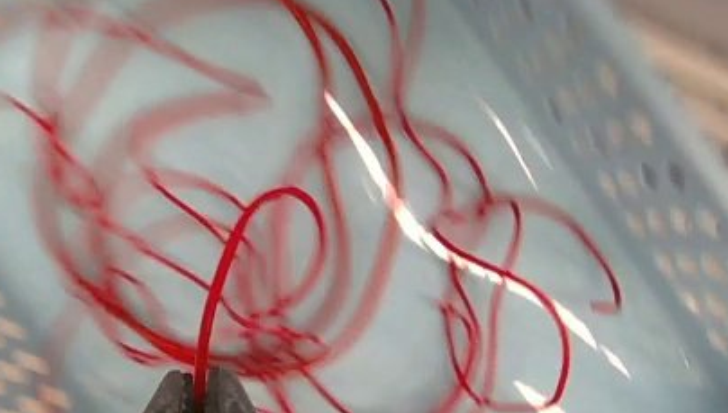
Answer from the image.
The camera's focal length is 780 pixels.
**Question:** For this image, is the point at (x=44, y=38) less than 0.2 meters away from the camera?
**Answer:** No.

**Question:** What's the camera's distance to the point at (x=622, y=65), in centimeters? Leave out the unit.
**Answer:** 20.5

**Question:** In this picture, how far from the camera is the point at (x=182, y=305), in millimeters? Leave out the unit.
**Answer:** 283

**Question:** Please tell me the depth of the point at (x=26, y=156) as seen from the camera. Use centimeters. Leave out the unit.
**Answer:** 28.3

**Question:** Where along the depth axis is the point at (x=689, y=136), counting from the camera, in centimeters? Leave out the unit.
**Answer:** 20.4

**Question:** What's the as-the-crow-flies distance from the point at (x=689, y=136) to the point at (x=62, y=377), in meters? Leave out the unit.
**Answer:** 0.217

